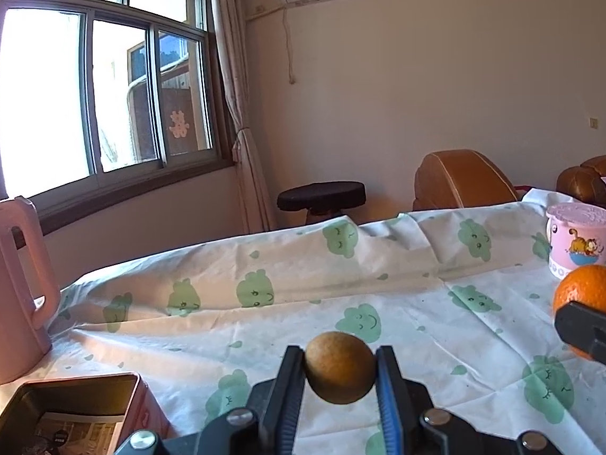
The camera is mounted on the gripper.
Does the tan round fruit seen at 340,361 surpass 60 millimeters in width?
No

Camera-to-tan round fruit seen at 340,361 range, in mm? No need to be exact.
105 millimeters

